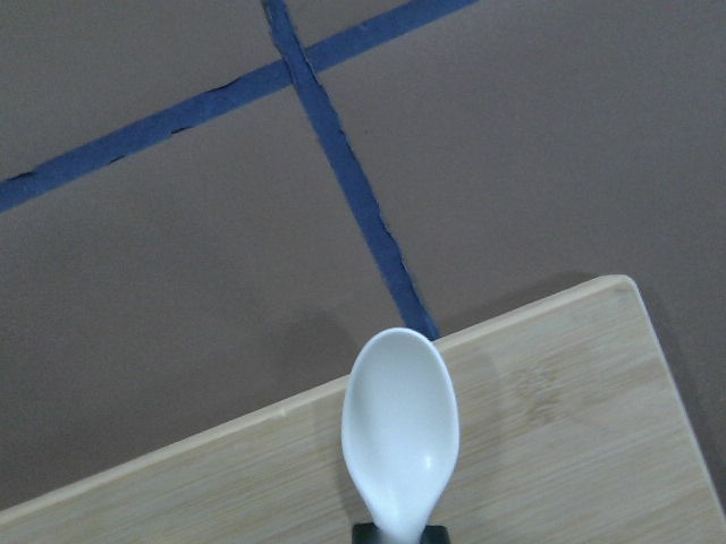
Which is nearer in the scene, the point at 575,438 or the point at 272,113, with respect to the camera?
the point at 575,438

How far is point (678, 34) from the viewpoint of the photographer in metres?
0.19

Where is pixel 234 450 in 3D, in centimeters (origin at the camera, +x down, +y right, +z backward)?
(5.4, -3.9, -16.1)

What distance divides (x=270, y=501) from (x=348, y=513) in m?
0.02

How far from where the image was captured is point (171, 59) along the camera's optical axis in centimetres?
18.5

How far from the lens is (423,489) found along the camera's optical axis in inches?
5.29

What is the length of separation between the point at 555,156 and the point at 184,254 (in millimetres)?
134

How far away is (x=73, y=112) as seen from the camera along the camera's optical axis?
7.20 inches

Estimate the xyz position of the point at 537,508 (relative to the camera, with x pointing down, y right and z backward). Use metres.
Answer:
(0.071, 0.053, -0.160)

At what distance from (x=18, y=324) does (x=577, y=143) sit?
8.01 inches

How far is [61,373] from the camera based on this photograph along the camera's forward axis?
178mm

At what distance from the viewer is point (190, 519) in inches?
6.30

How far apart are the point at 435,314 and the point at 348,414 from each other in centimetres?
5.4

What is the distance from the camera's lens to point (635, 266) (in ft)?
0.61

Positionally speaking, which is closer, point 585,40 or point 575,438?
point 575,438

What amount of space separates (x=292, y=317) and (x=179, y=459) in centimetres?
5.6

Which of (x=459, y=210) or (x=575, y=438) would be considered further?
(x=459, y=210)

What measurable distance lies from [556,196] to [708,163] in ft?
0.19

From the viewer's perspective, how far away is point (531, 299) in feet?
0.60

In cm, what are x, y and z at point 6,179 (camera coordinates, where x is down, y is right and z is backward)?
(-3.3, -12.3, -18.1)

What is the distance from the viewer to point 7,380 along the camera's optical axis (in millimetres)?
178
